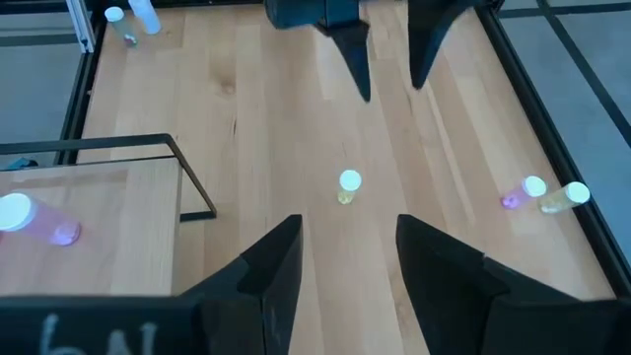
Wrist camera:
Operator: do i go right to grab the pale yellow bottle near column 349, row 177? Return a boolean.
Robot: true
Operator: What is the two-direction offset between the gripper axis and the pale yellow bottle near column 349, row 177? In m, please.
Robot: It's 0.033 metres right and 0.090 metres down in the gripper's frame.
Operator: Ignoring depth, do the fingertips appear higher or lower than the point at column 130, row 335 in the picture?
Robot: The fingertips are higher in the picture.
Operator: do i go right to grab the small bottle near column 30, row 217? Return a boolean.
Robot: false
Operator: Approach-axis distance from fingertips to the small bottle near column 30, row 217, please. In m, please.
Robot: Something like 0.100 metres.
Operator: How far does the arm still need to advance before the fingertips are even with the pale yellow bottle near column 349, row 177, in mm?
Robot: 278 millimetres in the pointing direction.
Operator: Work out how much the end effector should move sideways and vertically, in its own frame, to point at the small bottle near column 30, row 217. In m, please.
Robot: The in-plane displacement from the gripper axis to the small bottle near column 30, row 217 amounts to 0.212 metres left and 0.051 metres down.
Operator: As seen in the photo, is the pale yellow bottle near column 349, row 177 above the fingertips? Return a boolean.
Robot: True.
